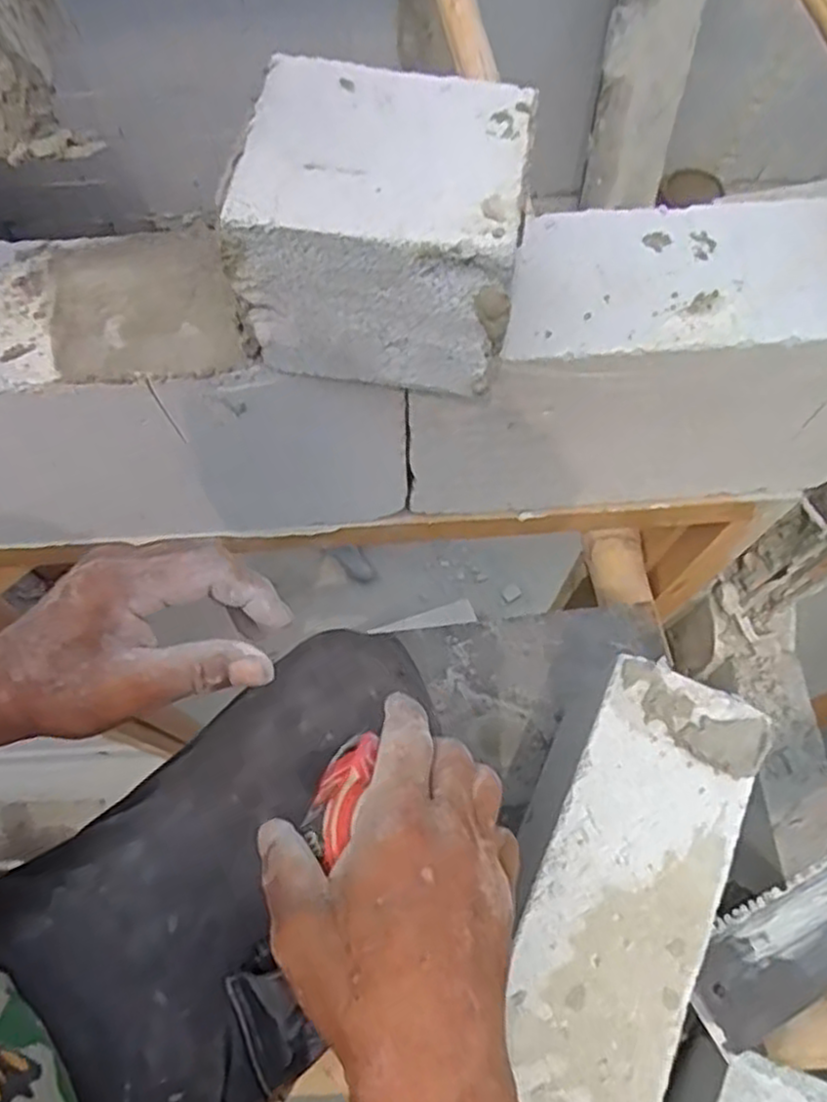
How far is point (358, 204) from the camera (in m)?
0.294
